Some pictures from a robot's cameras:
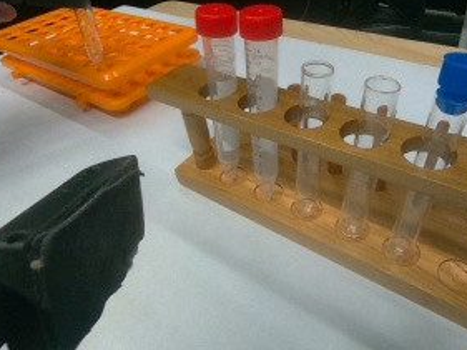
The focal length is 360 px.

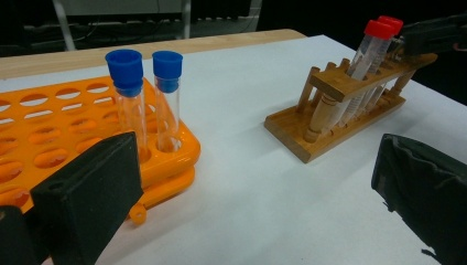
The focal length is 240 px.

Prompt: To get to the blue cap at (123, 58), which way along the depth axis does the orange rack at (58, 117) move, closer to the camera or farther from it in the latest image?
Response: closer

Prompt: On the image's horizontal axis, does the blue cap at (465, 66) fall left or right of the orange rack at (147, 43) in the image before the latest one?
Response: right

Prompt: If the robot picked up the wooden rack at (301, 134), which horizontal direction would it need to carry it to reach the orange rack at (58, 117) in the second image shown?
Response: left

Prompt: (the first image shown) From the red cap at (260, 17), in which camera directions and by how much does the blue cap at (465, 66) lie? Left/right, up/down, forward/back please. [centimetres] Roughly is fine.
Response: 7 centimeters to the right, 3 centimeters down, 4 centimeters back

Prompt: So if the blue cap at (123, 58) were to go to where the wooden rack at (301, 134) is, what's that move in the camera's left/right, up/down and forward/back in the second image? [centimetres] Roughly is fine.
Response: 13 centimeters to the right, 4 centimeters down, 14 centimeters forward

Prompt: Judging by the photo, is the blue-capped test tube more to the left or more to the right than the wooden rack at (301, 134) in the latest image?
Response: left

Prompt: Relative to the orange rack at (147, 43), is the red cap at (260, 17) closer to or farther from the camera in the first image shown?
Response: closer

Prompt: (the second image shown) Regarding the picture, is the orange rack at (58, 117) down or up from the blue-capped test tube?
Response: down

